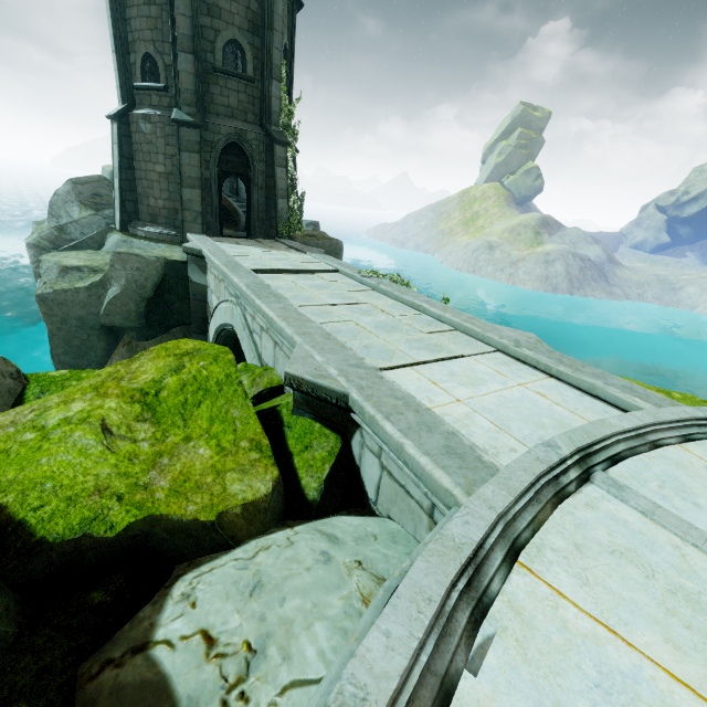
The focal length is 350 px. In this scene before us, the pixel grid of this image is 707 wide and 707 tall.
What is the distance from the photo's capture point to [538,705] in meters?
1.73

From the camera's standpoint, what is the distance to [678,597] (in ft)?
7.66

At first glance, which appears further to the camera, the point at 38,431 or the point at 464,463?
the point at 38,431

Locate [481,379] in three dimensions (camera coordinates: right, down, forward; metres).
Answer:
(1.89, 0.39, 5.25)

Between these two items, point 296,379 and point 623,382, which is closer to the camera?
point 296,379

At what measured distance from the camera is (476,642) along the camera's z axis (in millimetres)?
1946

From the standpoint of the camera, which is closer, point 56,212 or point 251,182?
point 251,182

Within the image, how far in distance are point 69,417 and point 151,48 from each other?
14.9m

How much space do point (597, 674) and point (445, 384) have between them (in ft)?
10.9

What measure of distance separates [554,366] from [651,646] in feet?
13.3

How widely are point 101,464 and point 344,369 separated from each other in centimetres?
263

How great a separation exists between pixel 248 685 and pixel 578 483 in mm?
2972

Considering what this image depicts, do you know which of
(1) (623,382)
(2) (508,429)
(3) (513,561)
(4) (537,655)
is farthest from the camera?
(1) (623,382)

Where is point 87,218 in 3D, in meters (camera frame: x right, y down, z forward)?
(-11.85, -6.04, 15.77)

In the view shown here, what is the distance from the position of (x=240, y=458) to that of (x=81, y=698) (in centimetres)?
194

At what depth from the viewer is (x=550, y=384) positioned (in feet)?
17.6

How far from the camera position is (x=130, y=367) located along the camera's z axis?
4430mm

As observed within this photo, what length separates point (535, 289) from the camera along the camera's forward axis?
3991 cm

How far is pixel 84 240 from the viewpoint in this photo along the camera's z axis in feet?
48.2

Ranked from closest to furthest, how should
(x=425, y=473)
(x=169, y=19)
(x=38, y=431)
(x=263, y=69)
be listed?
(x=425, y=473), (x=38, y=431), (x=169, y=19), (x=263, y=69)

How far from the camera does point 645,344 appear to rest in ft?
113

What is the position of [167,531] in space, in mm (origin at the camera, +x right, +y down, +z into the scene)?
(-1519, 1456, 2885)

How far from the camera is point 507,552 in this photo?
243 cm
